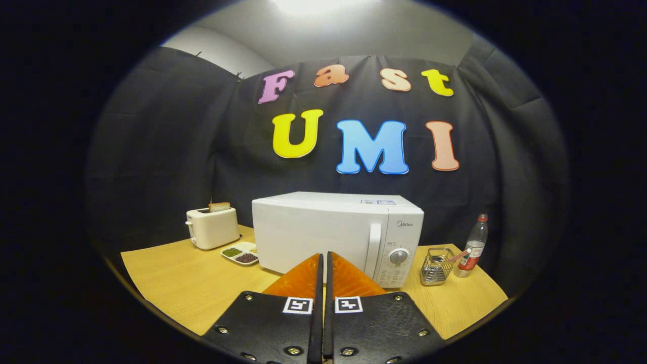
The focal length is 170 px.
What's the z-distance of the white microwave at x=333, y=235 from the camera (millimeters)?
321 mm
Distance from the white toaster at x=212, y=227 to the white microwave at x=333, y=235 (millimeters)?
478 mm
depth check: the vertical door handle at x=373, y=248 vs the white toaster at x=212, y=227, which is farther
The white toaster
How far back from pixel x=358, y=307 is pixel x=378, y=197 along the optical axis (millimeters)?
445 mm
